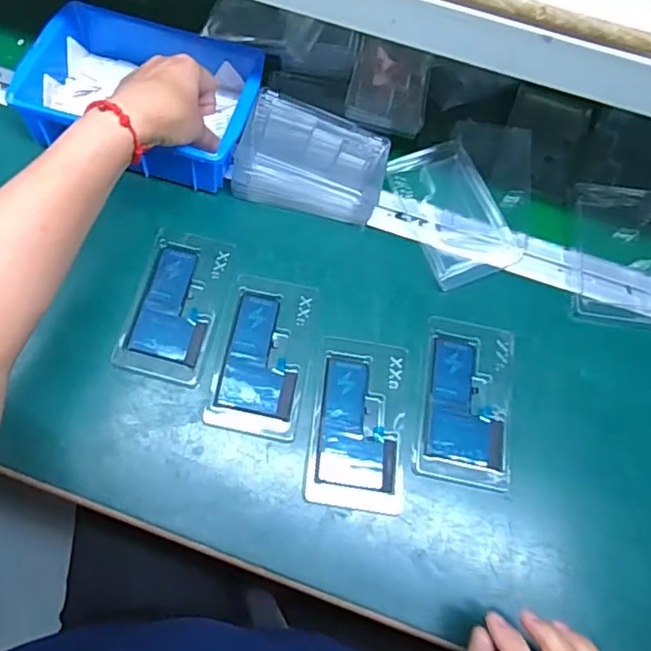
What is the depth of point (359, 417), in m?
0.447
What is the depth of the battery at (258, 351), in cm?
47.4
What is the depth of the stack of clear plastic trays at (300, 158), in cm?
52.3
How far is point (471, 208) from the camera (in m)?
0.518
